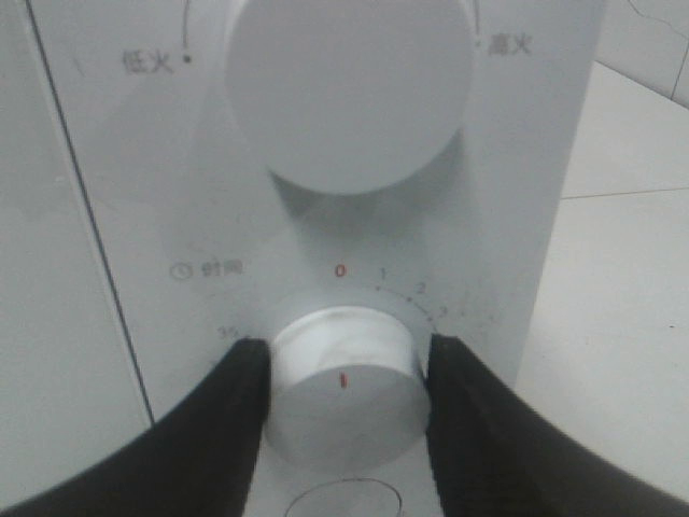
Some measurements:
Tell which is farther away: the surface at x=18, y=222 or the surface at x=167, y=469. Between the surface at x=18, y=222 and the surface at x=167, y=469, the object deeper in the scene is the surface at x=18, y=222.
Checking: how far is the surface at x=2, y=319 from my camera right now, in centimetres? The distance between the lens and the surface at x=2, y=319 is 11.6 centimeters.
If you stretched a string from the surface at x=544, y=110 straight to the surface at x=106, y=462, how long would it be, in centimetres? The segment joining the surface at x=544, y=110 and the surface at x=106, y=462 has a length of 9.5 centimeters.
Check whether the distance from the camera to the surface at x=554, y=64 exceeds 18 centimeters. Answer yes or no. no
I'd like to know how much farther the surface at x=544, y=110 is than the surface at x=106, y=462 from where the camera is. Measure in centimetres. The extra depth of the surface at x=544, y=110 over the surface at x=106, y=462 is 3.3 centimeters.
depth of the surface at x=630, y=138
Measure in centimetres. The depth of the surface at x=630, y=138 is 54.0 centimeters.
